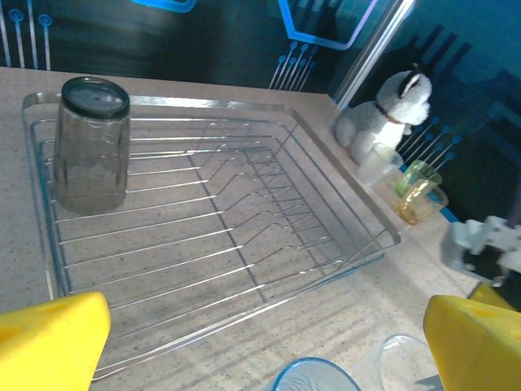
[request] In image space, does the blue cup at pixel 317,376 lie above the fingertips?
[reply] No.
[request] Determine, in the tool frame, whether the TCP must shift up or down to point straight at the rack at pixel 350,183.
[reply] For pointing at the rack at pixel 350,183, the required vertical shift in the gripper frame is down.
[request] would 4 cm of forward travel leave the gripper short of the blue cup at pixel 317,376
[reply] yes
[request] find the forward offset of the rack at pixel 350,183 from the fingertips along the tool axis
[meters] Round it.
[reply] Looks like 0.38 m.
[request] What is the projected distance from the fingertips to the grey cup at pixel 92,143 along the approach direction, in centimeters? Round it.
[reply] The grey cup at pixel 92,143: 23 cm.
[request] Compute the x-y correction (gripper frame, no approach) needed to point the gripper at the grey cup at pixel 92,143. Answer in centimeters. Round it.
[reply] It's 17 cm to the left and 2 cm down.
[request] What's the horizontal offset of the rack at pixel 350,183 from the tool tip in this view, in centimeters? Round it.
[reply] It's 13 cm to the right.
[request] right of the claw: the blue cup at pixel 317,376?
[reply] yes
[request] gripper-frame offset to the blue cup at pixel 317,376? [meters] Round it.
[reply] The fingertips will meet the blue cup at pixel 317,376 after a gripper-frame move of 0.04 m to the right, 0.15 m down and 0.08 m forward.
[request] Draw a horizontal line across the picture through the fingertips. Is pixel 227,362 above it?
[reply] No.
